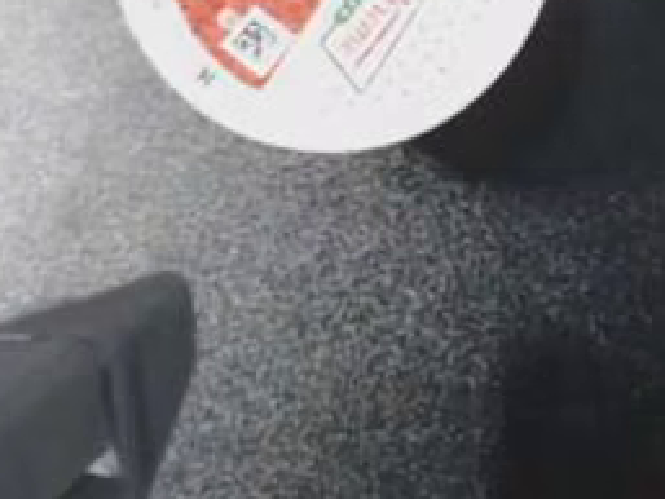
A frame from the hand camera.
How far into the scene is point (169, 166), counting from the camera? (in cm) Answer: Seen from the camera, point (169, 166) lies at a depth of 23.0cm.
How far is point (322, 195) to point (239, 445)? (in cm) Answer: Taking depth into account, point (322, 195) and point (239, 445) are 3.6cm apart.
Give me the depth of point (573, 3). (in cm) Answer: The range from the camera to point (573, 3) is 22.0cm.
Estimate how far from the lens point (231, 433) is. (in cm) Answer: The camera is separated from point (231, 433) by 22.8cm.
Tell me how far into the scene point (239, 445) sits, measured from the camera. (in cm) Answer: From the lens, point (239, 445) is about 22.7cm away.
Point (322, 195) is less than 30cm from camera, true? Answer: Yes
is the camera less than 40cm away from point (570, 231) Answer: Yes
